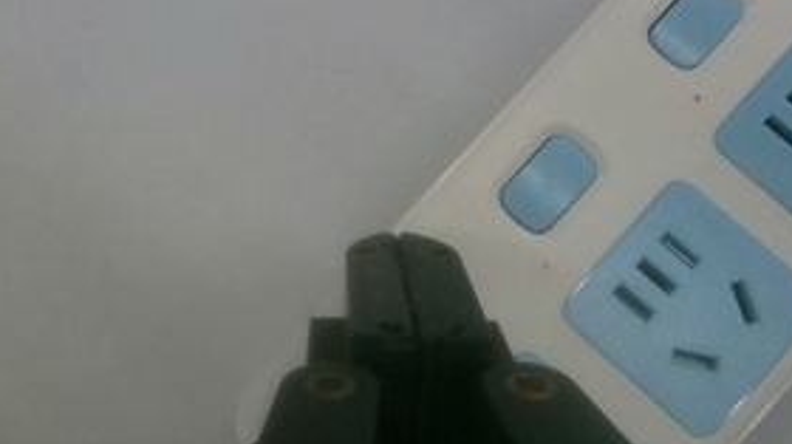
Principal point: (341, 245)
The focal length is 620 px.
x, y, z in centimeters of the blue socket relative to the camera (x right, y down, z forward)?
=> (6.3, 1.1, 10.9)
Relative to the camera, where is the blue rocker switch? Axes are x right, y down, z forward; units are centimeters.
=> (3.8, -1.2, 11.3)
